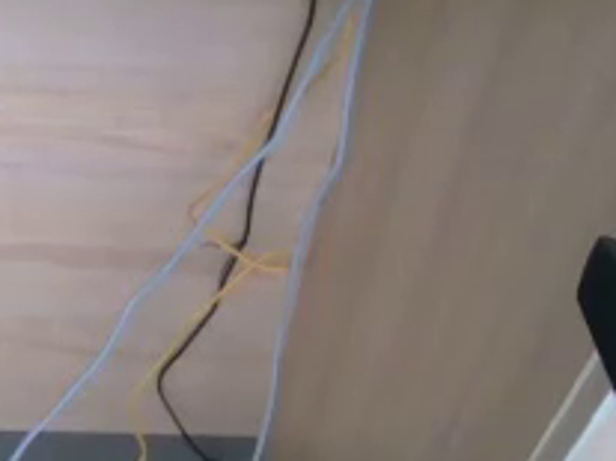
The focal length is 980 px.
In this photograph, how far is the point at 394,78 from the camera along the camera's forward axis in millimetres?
818

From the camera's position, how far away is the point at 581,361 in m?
0.51

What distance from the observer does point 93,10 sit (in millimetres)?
871

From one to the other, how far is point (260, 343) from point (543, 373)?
25.15 inches

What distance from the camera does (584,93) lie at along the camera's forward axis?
20.78 inches

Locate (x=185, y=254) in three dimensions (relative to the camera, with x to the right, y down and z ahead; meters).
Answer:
(-0.126, 0.027, 1.061)

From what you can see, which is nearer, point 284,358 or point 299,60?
point 299,60

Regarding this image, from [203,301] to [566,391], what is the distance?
0.64 meters

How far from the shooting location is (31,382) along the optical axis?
117.8 centimetres

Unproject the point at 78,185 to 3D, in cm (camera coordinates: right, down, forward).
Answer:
(-22.4, -4.3, 99.3)

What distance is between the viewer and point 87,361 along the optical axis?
3.824ft

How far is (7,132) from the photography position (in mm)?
943

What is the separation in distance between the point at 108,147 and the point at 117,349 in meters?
0.29

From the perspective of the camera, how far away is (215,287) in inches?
43.27

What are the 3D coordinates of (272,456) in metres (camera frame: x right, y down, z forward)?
(-0.041, 0.270, 1.202)

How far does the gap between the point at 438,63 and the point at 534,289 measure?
8.69 inches

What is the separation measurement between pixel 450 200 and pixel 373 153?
7.10 inches

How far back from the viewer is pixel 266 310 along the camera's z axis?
1.12 metres

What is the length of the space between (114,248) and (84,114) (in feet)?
0.55
